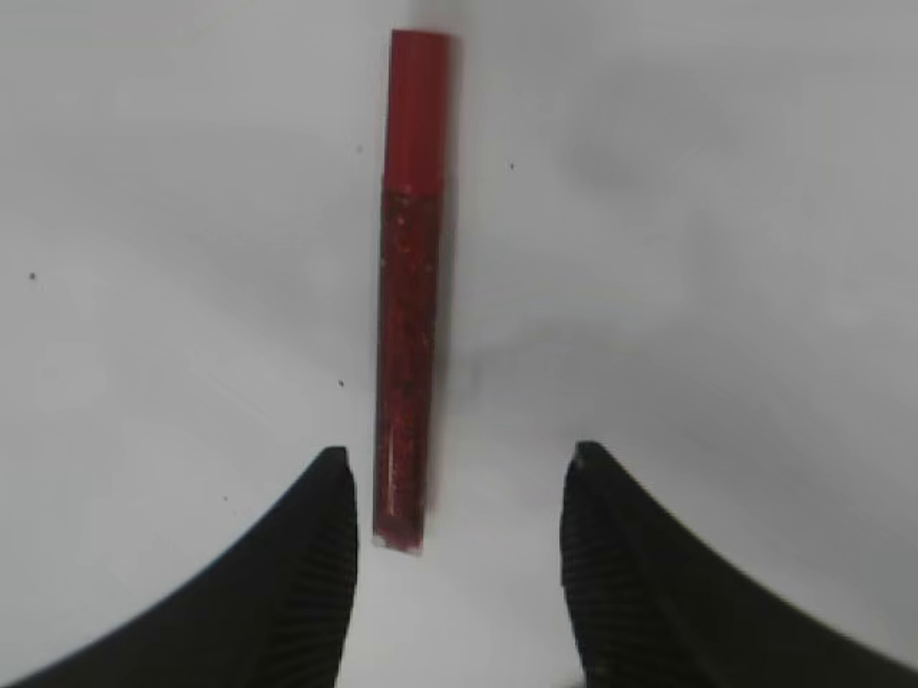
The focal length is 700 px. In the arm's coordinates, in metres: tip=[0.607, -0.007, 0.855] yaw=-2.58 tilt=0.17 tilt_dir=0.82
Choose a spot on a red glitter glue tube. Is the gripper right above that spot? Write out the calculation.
Red glitter glue tube: at (405, 287)
Where the gripper would land: (490, 307)
Offset right in the image ≈ -0.018 m
Offset up in the image ≈ 0.010 m
Image right, in the arm's axes = (cos(yaw), sin(yaw)) = (cos(-2.58), sin(-2.58)) = (-0.846, -0.533)
Image up, in the arm's axes = (-sin(yaw), cos(yaw)) = (0.533, -0.846)
Move = offset right × image right + offset up × image up = -0.018 × (-0.846, -0.533) + 0.010 × (0.533, -0.846) = (0.021, 0.001) m
Target = tip + move = (0.607, -0.007) + (0.021, 0.001) = (0.628, -0.006) m
Length of the move = √(0.021² + 0.001²) = 0.021 m
Lined up (within 0.02 m)? 0.021 ≥ 0.02, so no
